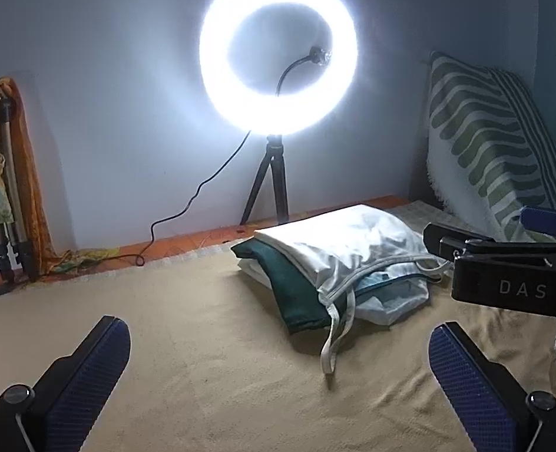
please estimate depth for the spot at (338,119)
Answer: It's roughly 0.749 metres from the lens.
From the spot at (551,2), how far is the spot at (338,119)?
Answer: Around 0.947 metres.
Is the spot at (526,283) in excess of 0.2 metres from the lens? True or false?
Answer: false
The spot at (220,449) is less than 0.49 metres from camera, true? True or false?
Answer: true
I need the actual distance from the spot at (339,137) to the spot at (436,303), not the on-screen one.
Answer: Close to 0.431 metres.
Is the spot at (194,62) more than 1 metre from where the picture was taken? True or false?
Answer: false
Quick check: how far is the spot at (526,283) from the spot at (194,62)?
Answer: About 0.579 metres apart.
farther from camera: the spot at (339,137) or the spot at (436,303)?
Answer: Probably the spot at (339,137).
